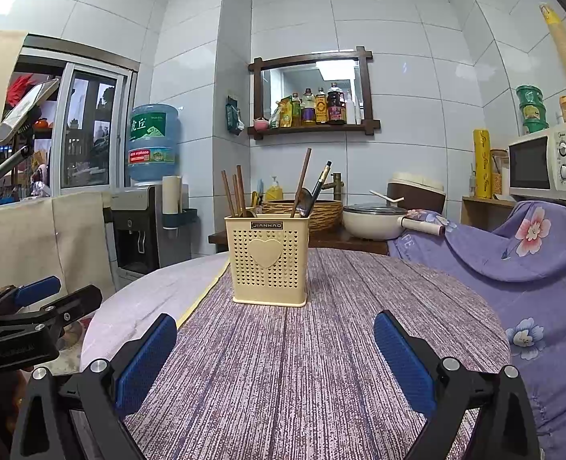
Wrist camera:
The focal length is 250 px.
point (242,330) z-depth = 13.3 inches
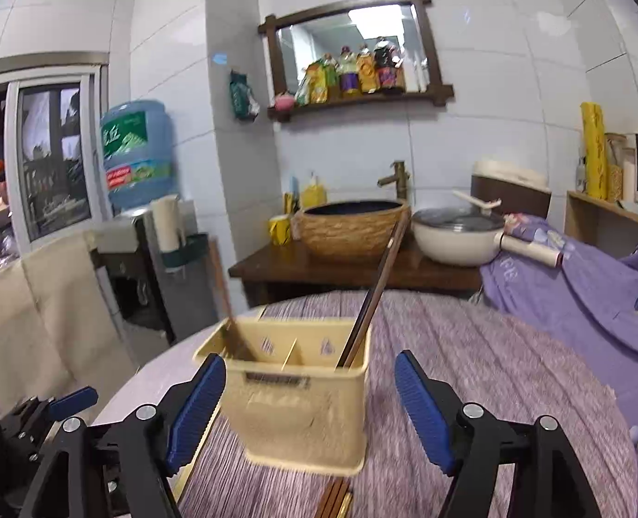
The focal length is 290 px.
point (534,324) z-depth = 20.6 inches
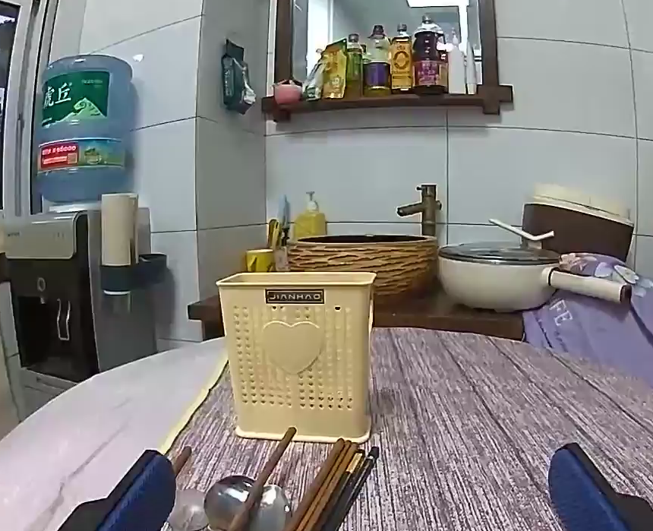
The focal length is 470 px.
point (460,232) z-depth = 53.6 inches
